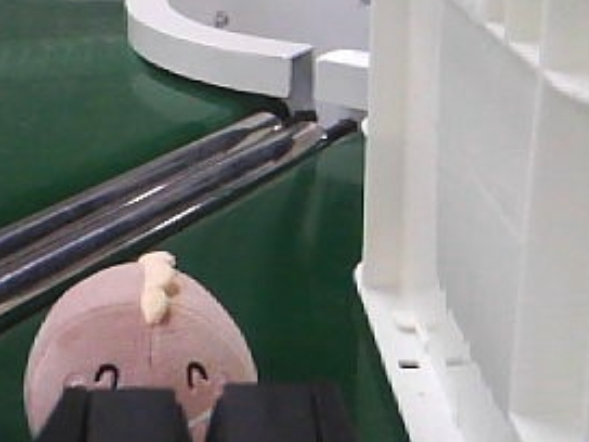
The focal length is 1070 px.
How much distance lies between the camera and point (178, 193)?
663mm

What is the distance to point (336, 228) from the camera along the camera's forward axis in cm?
62.2

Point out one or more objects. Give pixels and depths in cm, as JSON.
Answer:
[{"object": "steel rails", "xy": [31, 258], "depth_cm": 57.2}]

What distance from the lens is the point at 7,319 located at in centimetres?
52.2

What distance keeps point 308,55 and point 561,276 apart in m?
0.556

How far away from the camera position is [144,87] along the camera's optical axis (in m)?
0.846

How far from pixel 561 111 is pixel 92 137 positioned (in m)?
0.541

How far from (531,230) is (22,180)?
1.547ft

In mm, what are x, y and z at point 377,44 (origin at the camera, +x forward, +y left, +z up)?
(469, -36, 77)

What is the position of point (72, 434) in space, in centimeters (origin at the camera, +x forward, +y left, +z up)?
(10.2, 2.1, -2.1)

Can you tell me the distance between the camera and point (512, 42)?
279 mm

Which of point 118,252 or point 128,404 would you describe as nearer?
point 128,404

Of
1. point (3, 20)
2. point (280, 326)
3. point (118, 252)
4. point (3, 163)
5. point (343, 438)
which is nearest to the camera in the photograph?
point (343, 438)

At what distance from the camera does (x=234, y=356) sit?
0.373 metres

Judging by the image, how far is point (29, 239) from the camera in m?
0.602

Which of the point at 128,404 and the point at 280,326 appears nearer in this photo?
the point at 128,404

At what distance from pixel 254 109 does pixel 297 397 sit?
0.707m

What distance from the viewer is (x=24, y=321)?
0.519m
